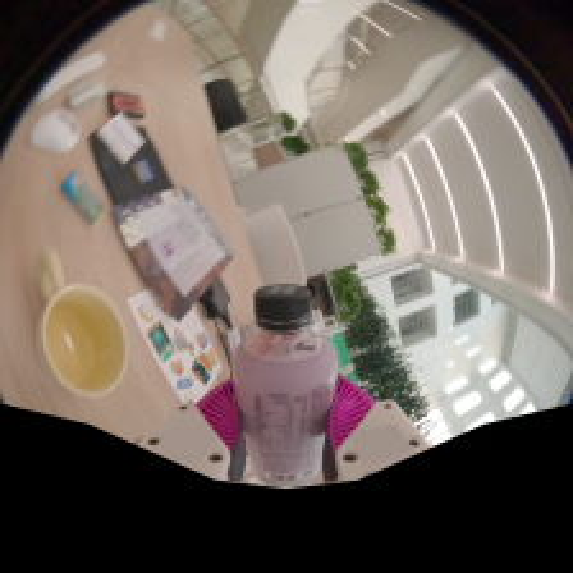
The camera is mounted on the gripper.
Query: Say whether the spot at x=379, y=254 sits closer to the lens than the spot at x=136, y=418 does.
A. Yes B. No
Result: B. No
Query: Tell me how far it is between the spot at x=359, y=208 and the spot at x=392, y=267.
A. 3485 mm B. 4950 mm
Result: B. 4950 mm
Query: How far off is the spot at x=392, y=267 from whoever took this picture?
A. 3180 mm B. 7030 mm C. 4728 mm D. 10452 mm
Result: B. 7030 mm
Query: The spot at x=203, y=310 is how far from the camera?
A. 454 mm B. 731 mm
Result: A. 454 mm
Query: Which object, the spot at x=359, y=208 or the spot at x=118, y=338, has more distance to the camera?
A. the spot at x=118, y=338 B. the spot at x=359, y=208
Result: B. the spot at x=359, y=208
